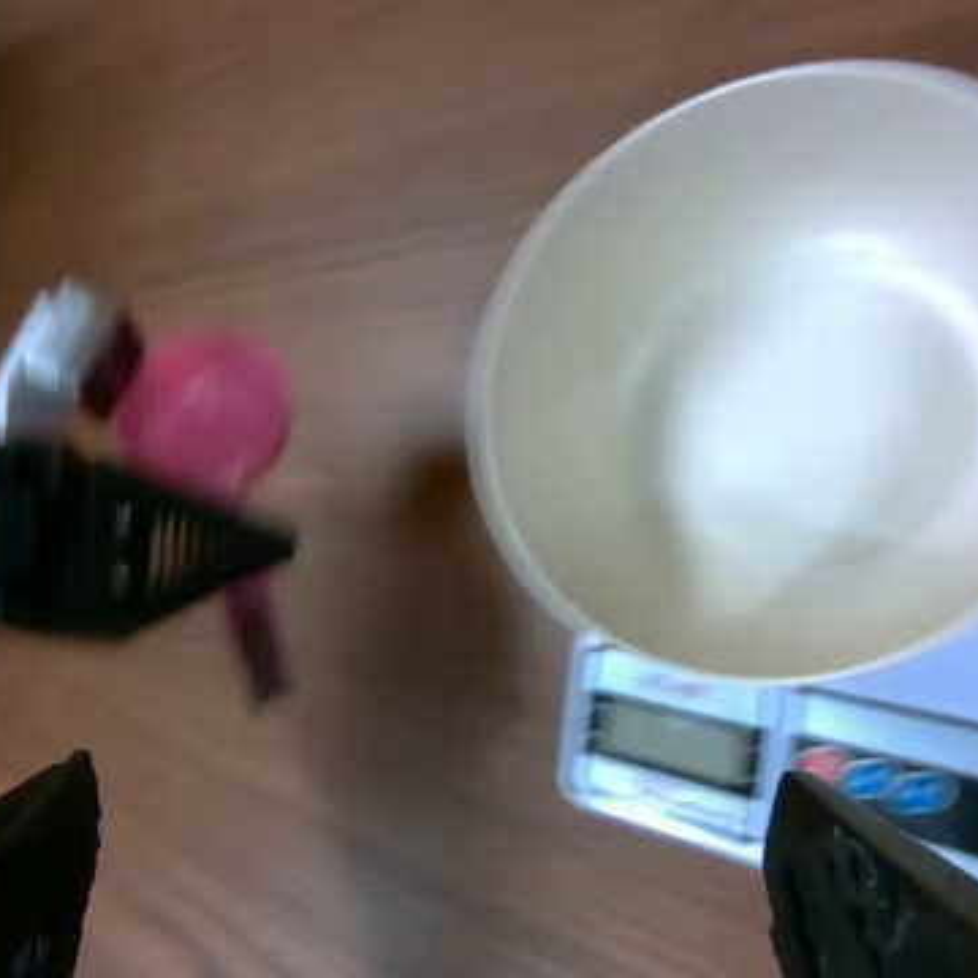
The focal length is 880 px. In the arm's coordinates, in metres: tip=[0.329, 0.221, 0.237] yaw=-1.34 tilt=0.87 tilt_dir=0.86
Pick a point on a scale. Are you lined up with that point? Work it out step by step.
Scale: pixel (941, 734)
Where the gripper would land if it went straight down: (850, 744)
Gap right in the picture ≈ 0.026 m
Gap up in the picture ≈ 0.003 m
Picture right, in the arm's axes = (cos(yaw), sin(yaw)) = (cos(-1.34), sin(-1.34)) = (0.229, -0.973)
Picture up, in the arm's axes = (-sin(yaw), cos(yaw)) = (0.973, 0.229)
Move = gap right × picture right + gap up × picture up = 0.026 × (0.229, -0.973) + 0.003 × (0.973, 0.229) = (0.009, -0.025) m
Goal = tip + move = (0.329, 0.221) + (0.009, -0.025) = (0.338, 0.196) m
Length of the move = √(0.009² + (-0.025)²) = 0.027 m
Lined up (within 0.02 m)? 0.027 ≥ 0.02, so no
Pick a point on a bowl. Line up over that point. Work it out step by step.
Bowl: pixel (813, 381)
Where the gripper would land if it went straight down: (850, 744)
Gap right in the picture ≈ 0.003 m
Gap up in the picture ≈ 0.114 m
Picture right, in the arm's axes = (cos(yaw), sin(yaw)) = (cos(-1.34), sin(-1.34)) = (0.229, -0.973)
Picture up, in the arm's axes = (-sin(yaw), cos(yaw)) = (0.973, 0.229)
Move = gap right × picture right + gap up × picture up = 0.003 × (0.229, -0.973) + 0.114 × (0.973, 0.229) = (0.112, 0.023) m
Goal = tip + move = (0.329, 0.221) + (0.112, 0.023) = (0.441, 0.244) m
Length of the move = √(0.112² + 0.023²) = 0.114 m
Lined up already (within 0.02 m)? 0.114 ≥ 0.02, so no
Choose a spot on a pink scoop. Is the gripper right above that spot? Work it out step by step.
Pink scoop: pixel (205, 408)
Where the gripper would land if it went straight down: (850, 744)
Gap right in the picture ≈ -0.212 m
Gap up in the picture ≈ 0.126 m
Picture right, in the arm's axes = (cos(yaw), sin(yaw)) = (cos(-1.34), sin(-1.34)) = (0.229, -0.973)
Picture up, in the arm's axes = (-sin(yaw), cos(yaw)) = (0.973, 0.229)
Move = gap right × picture right + gap up × picture up = -0.212 × (0.229, -0.973) + 0.126 × (0.973, 0.229) = (0.074, 0.235) m
Goal = tip + move = (0.329, 0.221) + (0.074, 0.235) = (0.403, 0.456) m
Length of the move = √(0.074² + 0.235²) = 0.246 m
Lined up (within 0.02 m)? 0.246 ≥ 0.02, so no
